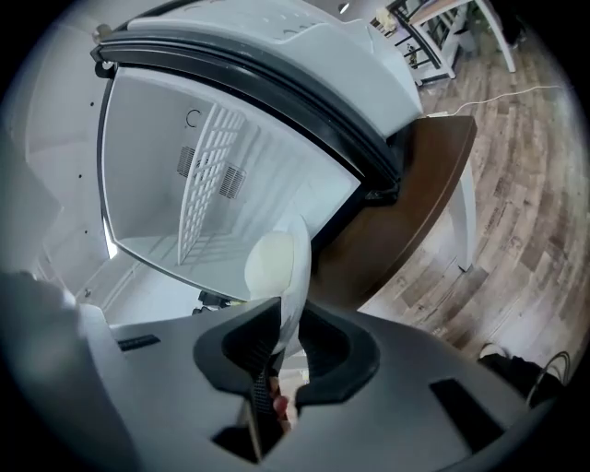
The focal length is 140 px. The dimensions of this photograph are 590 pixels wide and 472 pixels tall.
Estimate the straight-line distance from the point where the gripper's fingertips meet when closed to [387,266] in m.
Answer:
0.130

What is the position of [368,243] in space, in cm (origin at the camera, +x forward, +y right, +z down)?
(18.8, 10.8, 1.5)

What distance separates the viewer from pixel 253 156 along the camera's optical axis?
332 mm

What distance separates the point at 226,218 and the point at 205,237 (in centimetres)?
9.1

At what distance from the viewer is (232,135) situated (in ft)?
0.810

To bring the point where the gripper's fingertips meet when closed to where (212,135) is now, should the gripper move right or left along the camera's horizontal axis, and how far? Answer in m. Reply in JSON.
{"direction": "left", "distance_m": 0.118}

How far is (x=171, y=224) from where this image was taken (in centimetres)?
35.0

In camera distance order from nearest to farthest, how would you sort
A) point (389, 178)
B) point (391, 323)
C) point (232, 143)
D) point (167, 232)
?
point (391, 323) < point (389, 178) < point (232, 143) < point (167, 232)

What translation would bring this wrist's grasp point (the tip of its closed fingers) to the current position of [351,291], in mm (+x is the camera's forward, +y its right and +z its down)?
(73, 88, 29)

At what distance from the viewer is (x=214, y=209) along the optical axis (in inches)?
16.23

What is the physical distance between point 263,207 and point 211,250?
206mm

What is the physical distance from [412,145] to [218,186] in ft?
1.489

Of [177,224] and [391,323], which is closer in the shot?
[391,323]

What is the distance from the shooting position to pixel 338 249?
235 mm

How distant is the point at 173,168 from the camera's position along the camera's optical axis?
0.319m

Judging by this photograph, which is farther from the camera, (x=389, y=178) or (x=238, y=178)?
(x=238, y=178)

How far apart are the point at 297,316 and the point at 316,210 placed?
182 millimetres

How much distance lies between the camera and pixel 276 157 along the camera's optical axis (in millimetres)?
338

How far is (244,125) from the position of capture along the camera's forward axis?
0.281 m

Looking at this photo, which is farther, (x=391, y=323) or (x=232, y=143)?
(x=232, y=143)

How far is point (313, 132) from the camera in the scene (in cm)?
12.5

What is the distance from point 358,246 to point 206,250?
40.0 centimetres

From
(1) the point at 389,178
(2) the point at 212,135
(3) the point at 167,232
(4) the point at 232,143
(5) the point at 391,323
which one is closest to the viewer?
(5) the point at 391,323

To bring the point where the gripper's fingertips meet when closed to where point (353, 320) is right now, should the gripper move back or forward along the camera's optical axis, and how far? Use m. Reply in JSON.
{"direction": "back", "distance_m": 0.036}

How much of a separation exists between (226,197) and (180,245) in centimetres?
20.0

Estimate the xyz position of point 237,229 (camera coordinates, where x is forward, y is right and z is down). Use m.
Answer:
(0.460, -0.194, -0.016)

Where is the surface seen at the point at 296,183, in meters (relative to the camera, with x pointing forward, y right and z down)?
(0.382, 0.007, -0.141)
